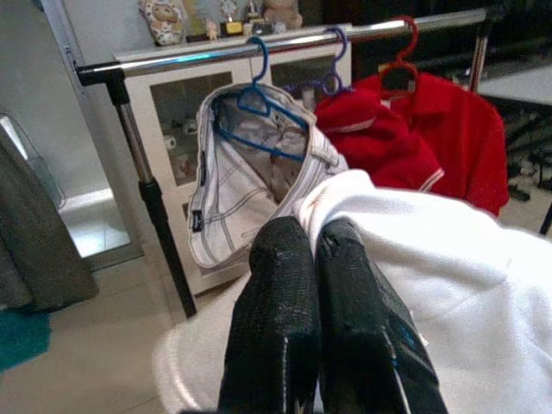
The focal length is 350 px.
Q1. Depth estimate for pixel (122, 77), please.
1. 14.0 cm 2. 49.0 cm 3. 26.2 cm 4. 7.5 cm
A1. 2.

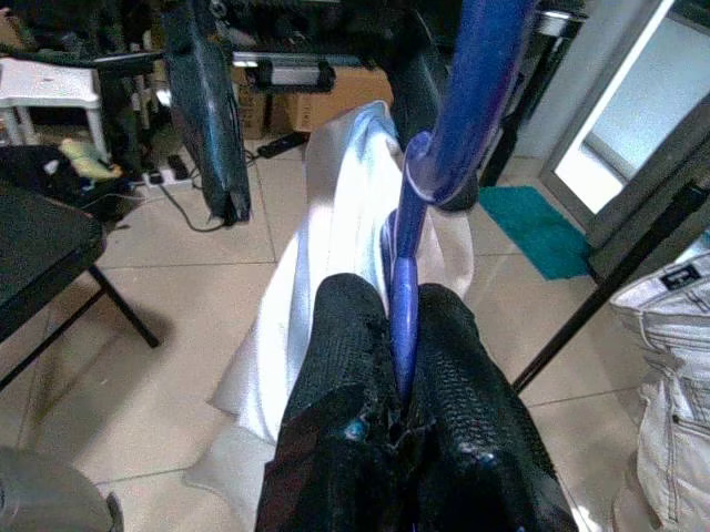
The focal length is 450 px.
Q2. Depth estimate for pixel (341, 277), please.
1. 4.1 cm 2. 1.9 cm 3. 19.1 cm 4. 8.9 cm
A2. 4.

